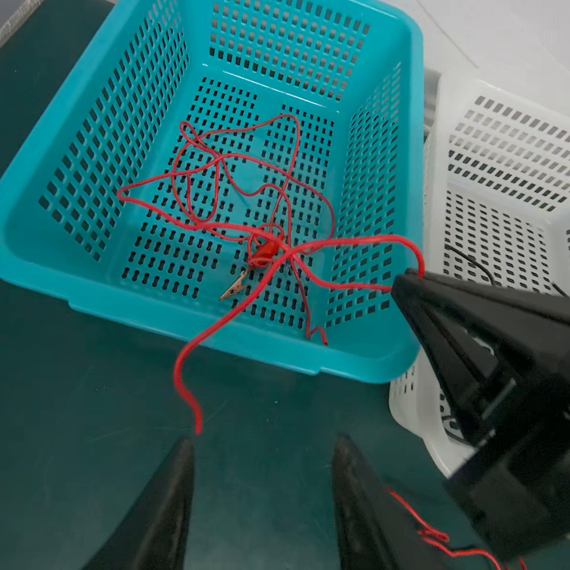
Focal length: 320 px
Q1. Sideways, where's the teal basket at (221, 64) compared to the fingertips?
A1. left 4 cm

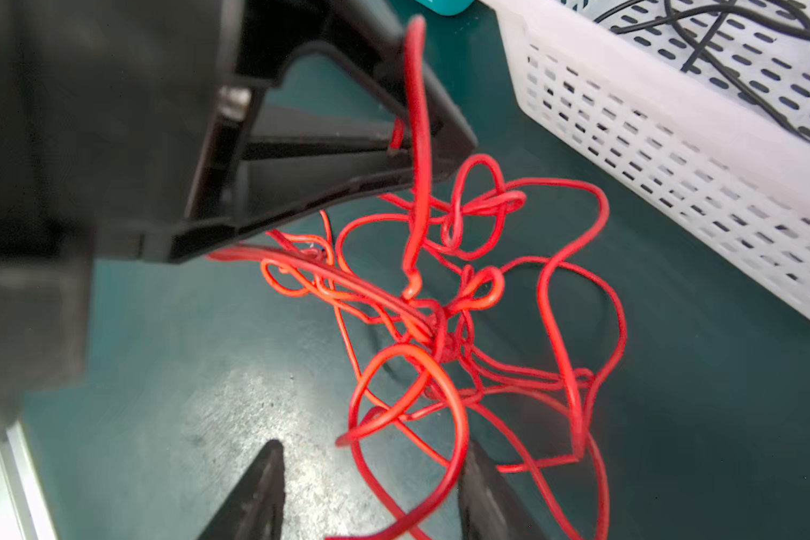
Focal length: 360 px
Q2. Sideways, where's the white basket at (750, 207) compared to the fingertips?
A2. right 15 cm

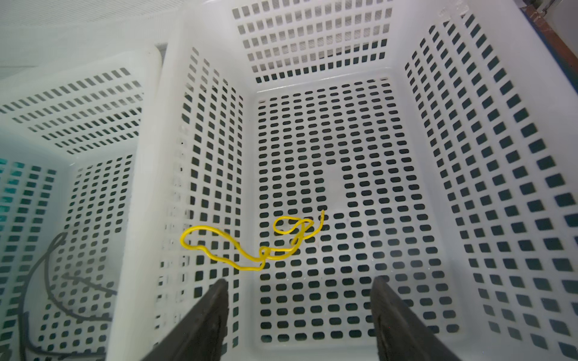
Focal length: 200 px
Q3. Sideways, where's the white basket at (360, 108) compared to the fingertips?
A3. right 8 cm

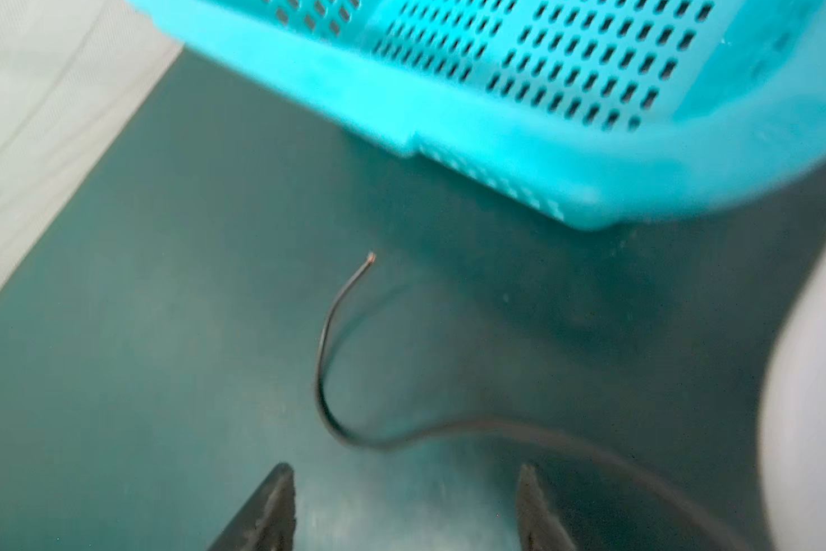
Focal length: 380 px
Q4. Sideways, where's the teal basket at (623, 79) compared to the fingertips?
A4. right 10 cm

